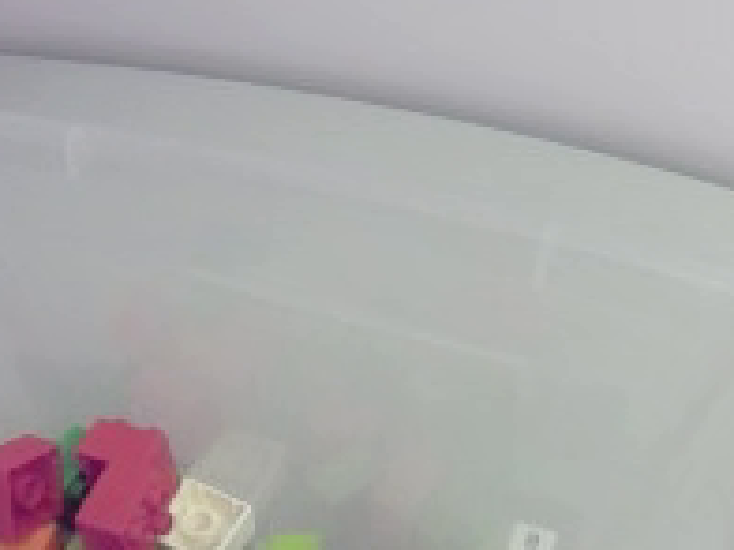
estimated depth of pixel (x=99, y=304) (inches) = 11
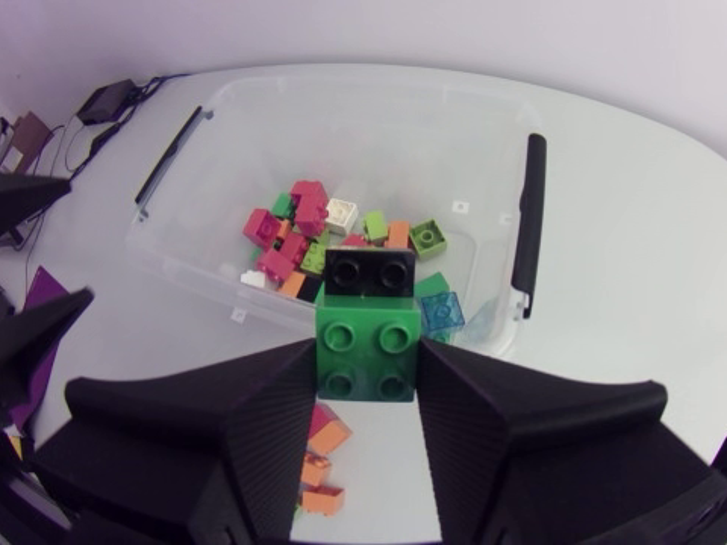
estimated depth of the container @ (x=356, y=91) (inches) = 10
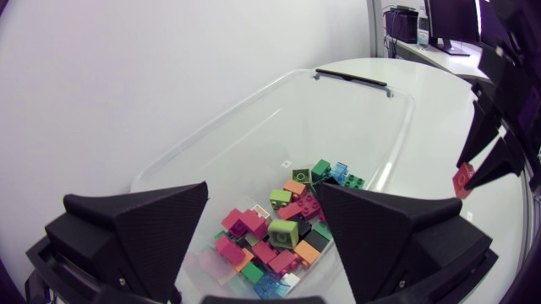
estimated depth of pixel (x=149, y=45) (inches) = 14
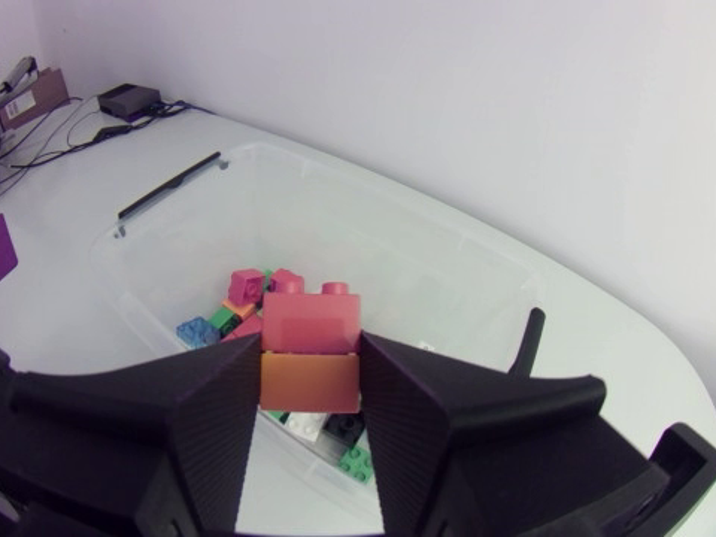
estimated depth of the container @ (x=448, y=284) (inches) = 10
